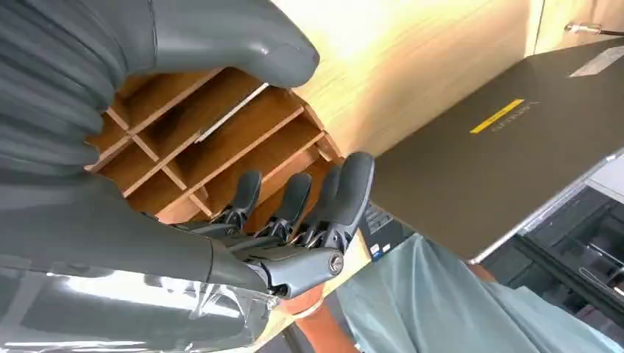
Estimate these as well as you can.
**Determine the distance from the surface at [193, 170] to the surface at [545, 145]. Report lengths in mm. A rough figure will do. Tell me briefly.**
It comes to 287 millimeters.

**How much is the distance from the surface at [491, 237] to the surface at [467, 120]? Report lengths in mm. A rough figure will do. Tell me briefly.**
Roughly 222 millimeters.

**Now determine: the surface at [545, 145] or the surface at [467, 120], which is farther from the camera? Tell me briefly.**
Probably the surface at [467, 120].

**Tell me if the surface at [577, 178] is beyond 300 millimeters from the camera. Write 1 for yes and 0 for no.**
0

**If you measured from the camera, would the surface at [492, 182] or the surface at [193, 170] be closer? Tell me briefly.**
It's the surface at [193, 170].

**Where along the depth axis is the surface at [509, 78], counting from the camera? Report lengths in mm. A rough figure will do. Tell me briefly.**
I'd estimate 441 millimeters.

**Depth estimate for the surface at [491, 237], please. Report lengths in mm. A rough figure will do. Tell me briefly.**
The surface at [491, 237] sits about 217 millimeters away.

